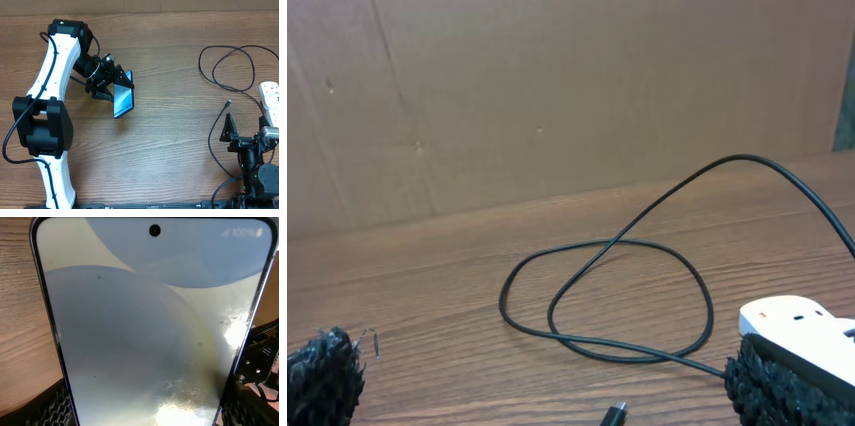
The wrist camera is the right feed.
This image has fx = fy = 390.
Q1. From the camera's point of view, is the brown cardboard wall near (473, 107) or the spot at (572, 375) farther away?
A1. brown cardboard wall near (473, 107)

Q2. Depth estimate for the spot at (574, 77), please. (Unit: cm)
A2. 55.8

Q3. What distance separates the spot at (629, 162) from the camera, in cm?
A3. 61.9

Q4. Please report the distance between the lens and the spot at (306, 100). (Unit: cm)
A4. 53.8

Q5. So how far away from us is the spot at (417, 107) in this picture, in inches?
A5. 21.8

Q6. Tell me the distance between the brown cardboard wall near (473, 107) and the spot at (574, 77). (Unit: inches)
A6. 6.1

